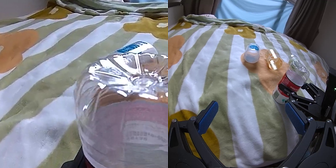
Is the spot at [167, 129] or the spot at [32, 6] the nearer one?
spot at [167, 129]
Going by depth from the camera, is the spot at [121, 145] the nearer one relative to the spot at [69, 118]?
yes
Is the spot at [20, 56] nearer the camera than the spot at [50, 7], or is it the reverse?
spot at [20, 56]
Depth of the spot at [45, 129] from the viewer? In inches, please. Digits only.
8.6
Find the real distance, not the image one, between the spot at [20, 56] and the spot at [45, 129]. In inches, please. Digits only.
13.7
Determine the distance from the spot at [32, 6] to the spot at [50, 7]. In inches, please. Digits only.
9.1
